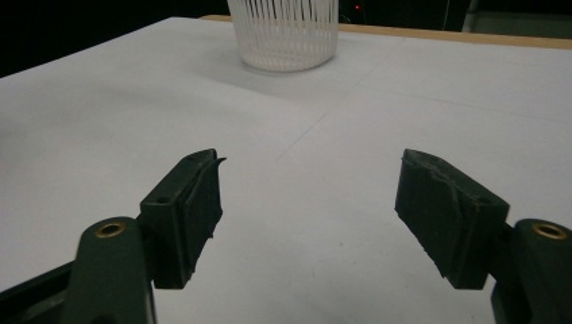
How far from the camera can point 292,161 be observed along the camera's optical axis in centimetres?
21.8

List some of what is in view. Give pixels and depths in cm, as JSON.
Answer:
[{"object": "basket", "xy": [283, 34], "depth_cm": 30.3}]

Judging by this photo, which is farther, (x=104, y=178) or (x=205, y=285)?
(x=104, y=178)

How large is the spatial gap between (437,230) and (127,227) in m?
0.080

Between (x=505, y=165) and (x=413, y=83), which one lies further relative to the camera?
(x=413, y=83)

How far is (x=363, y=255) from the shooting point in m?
0.155

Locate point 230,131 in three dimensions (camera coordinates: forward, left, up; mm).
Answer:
(259, 49, 27)

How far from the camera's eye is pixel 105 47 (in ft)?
1.661

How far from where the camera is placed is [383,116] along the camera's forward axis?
247 mm

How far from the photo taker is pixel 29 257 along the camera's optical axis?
17.8 centimetres

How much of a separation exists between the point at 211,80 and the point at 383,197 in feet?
0.836

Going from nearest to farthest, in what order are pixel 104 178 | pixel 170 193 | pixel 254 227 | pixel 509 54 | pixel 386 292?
pixel 170 193 < pixel 386 292 < pixel 254 227 < pixel 104 178 < pixel 509 54

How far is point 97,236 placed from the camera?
64 millimetres

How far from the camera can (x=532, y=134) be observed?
20.7 centimetres

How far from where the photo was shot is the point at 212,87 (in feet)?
1.096

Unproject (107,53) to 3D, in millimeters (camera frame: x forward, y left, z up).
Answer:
(483, 296, 180)

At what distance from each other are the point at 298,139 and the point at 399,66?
0.162 meters

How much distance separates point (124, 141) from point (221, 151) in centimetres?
10.2
